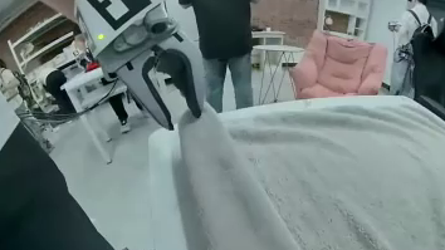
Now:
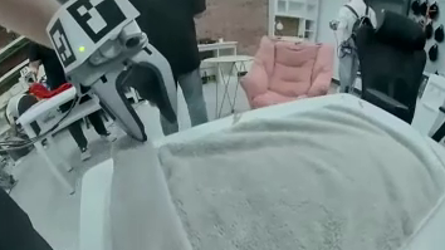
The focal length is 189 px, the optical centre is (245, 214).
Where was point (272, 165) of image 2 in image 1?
[350, 151]
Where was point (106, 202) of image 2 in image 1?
[179, 162]
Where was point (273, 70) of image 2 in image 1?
[323, 65]
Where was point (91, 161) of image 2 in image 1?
[129, 134]
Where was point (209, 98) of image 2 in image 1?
[255, 85]
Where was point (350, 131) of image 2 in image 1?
[414, 133]
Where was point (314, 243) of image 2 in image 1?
[396, 228]
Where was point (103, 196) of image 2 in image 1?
[175, 156]
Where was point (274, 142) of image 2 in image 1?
[348, 131]
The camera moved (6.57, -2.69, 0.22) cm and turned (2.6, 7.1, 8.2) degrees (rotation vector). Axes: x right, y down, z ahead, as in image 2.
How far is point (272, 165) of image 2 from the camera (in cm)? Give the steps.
Same point in image 1: (350, 151)
Lens distortion: too large to triangulate
Estimated depth ≈ 25.4 cm
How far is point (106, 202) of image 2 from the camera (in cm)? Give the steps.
Same point in image 1: (179, 162)
Lens distortion: too large to triangulate
Estimated depth ≈ 22.4 cm
